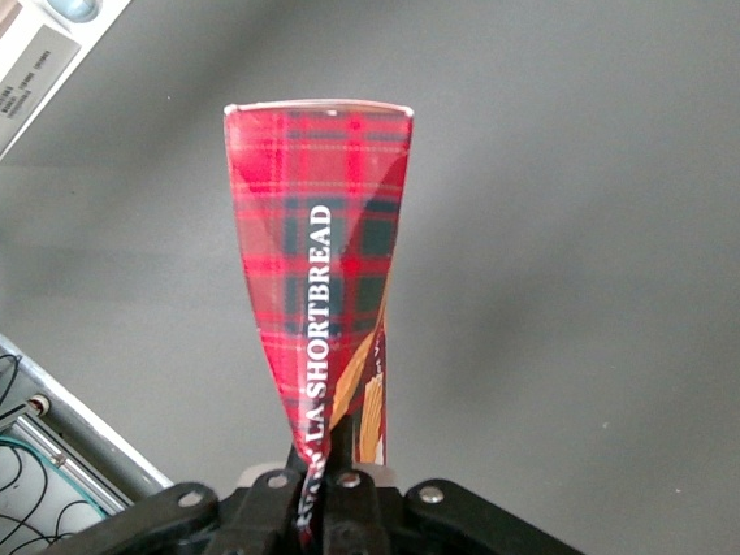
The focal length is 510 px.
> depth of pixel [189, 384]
Pixel [189, 384] has a depth from the camera of 22.0in.
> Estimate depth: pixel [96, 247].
In camera coordinates, pixel [96, 247] has a depth of 21.3in.
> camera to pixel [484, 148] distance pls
In camera coordinates, pixel [484, 148] has a depth of 20.4in.
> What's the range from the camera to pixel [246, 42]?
In camera coordinates, pixel [246, 42] has a depth of 20.1in.
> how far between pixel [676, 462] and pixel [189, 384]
Pixel [676, 462] and pixel [189, 384] are 21.4in apart.
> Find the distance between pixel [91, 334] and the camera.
The distance from the camera to pixel [91, 334] is 21.9in.
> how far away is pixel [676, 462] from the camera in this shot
Pixel [676, 462] has a depth from the camera of 21.9in.
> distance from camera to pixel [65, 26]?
In this image, the depth of pixel [65, 26] is roughly 19.9in.
